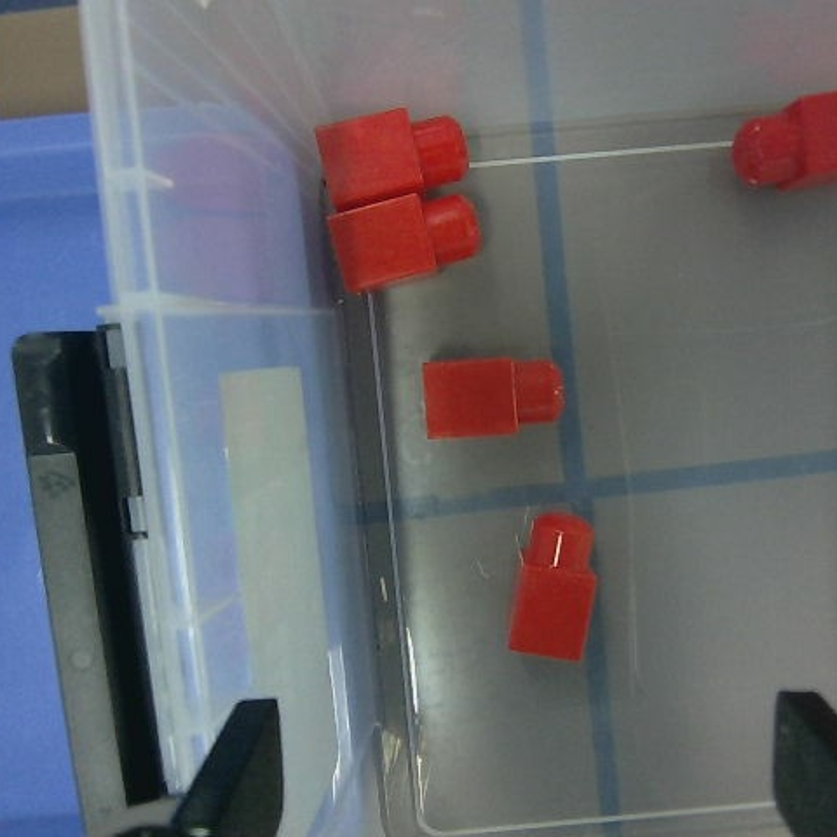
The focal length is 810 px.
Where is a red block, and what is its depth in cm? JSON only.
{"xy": [832, 138], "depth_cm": 31.9}
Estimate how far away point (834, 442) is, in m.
0.364
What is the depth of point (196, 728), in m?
0.201
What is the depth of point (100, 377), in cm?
21.0
